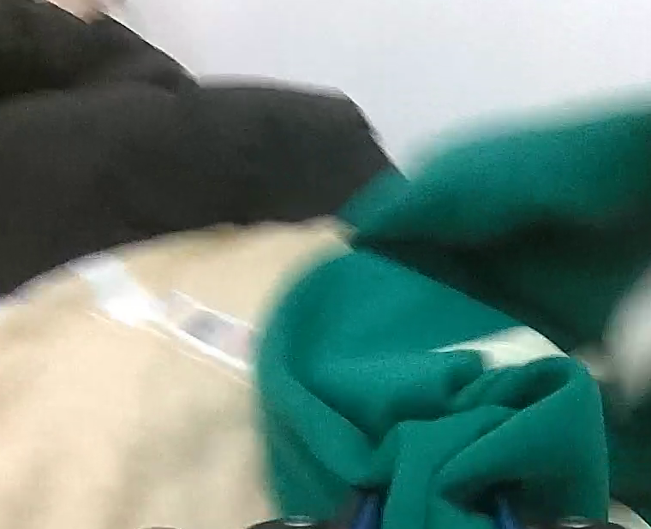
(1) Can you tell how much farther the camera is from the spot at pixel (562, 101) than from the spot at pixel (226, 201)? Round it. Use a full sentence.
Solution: Relative to the camera, the spot at pixel (562, 101) is deeper than the spot at pixel (226, 201) by 1.0 metres.
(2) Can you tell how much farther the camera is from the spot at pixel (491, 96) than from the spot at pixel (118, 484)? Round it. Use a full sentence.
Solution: Relative to the camera, the spot at pixel (491, 96) is deeper than the spot at pixel (118, 484) by 1.2 metres.
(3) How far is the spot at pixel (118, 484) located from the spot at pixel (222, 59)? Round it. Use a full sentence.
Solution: The distance of the spot at pixel (118, 484) from the spot at pixel (222, 59) is about 1.6 metres.
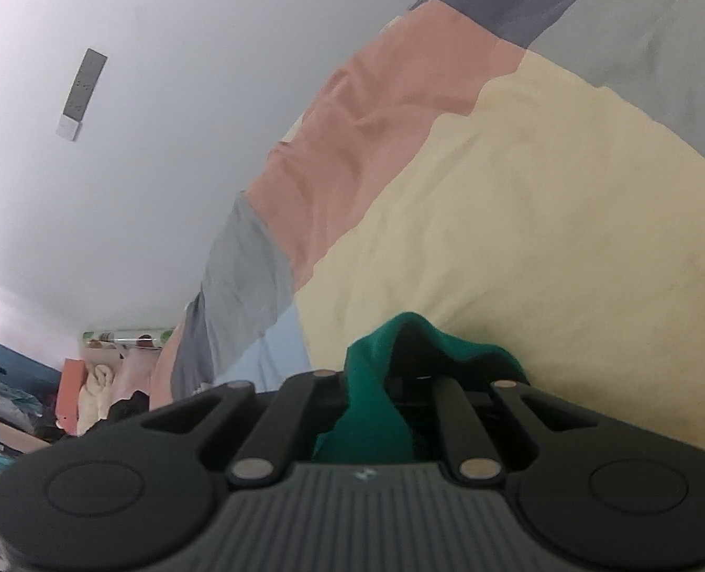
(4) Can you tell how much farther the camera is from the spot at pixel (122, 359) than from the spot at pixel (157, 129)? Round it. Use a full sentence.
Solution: Relative to the camera, the spot at pixel (122, 359) is deeper than the spot at pixel (157, 129) by 0.5 metres.
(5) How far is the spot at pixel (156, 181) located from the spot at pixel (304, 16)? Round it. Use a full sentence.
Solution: The distance of the spot at pixel (156, 181) from the spot at pixel (304, 16) is about 0.8 metres.
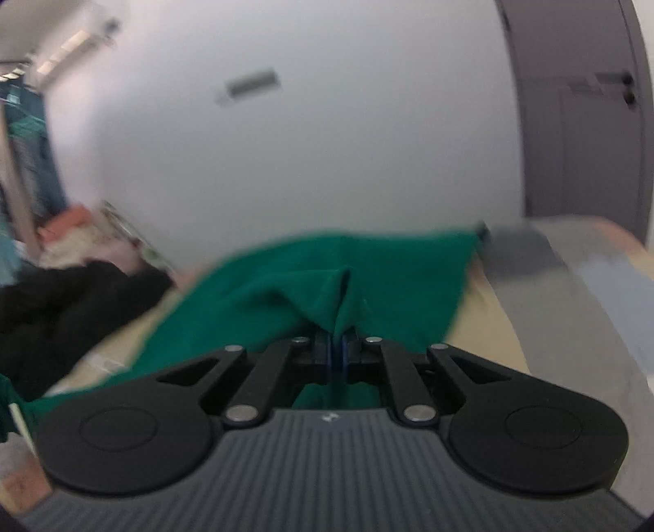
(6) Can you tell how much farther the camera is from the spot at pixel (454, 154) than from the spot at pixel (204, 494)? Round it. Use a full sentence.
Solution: Relative to the camera, the spot at pixel (454, 154) is deeper than the spot at pixel (204, 494) by 1.4 metres.
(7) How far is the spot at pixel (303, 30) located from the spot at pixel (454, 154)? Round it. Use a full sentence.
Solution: The distance of the spot at pixel (303, 30) from the spot at pixel (454, 154) is about 1.0 metres.
